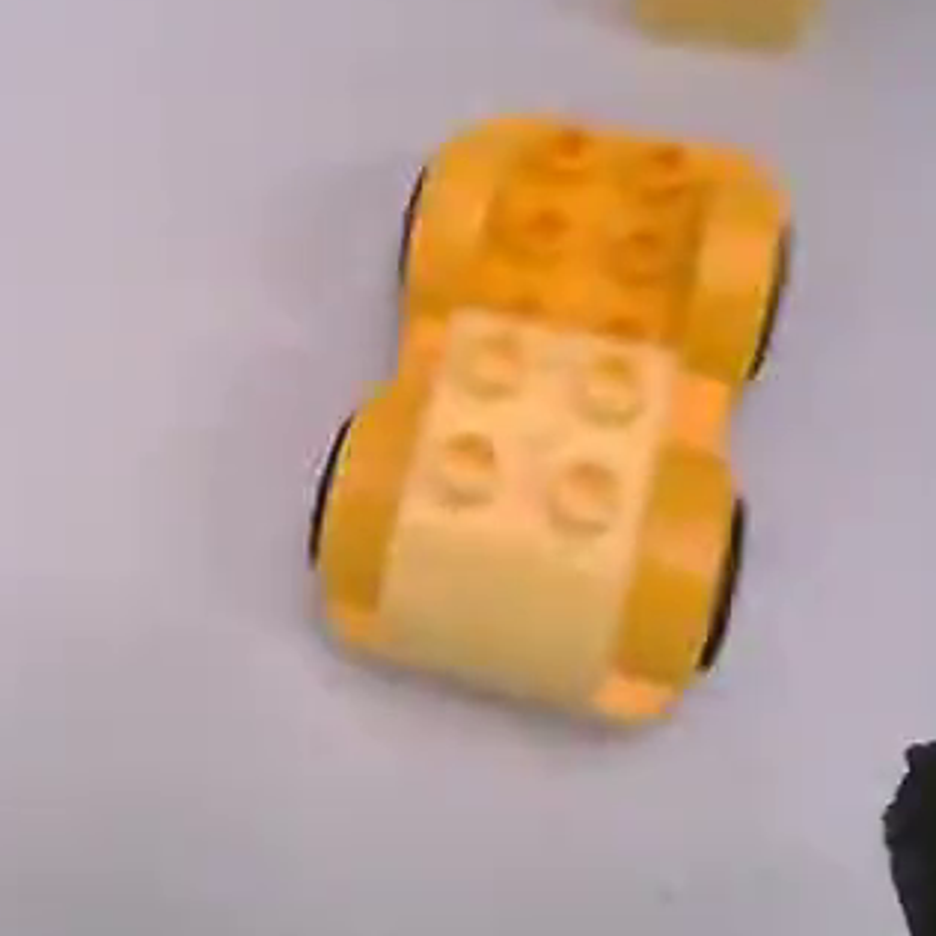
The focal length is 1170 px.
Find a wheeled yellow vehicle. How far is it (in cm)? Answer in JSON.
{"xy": [530, 515], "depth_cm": 15.5}
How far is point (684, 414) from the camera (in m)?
0.175
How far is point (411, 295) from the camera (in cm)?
18.7
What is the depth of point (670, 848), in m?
0.171
